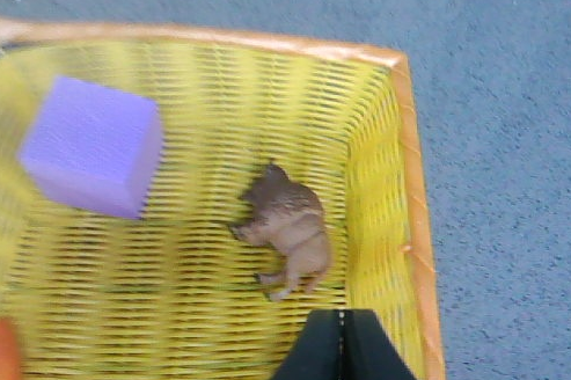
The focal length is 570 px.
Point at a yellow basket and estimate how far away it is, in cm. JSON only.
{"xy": [151, 333], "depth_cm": 35.4}
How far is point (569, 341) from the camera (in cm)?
39.1
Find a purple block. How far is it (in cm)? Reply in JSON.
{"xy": [92, 147], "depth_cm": 33.8}
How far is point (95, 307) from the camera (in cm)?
35.6
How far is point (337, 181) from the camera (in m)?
0.421
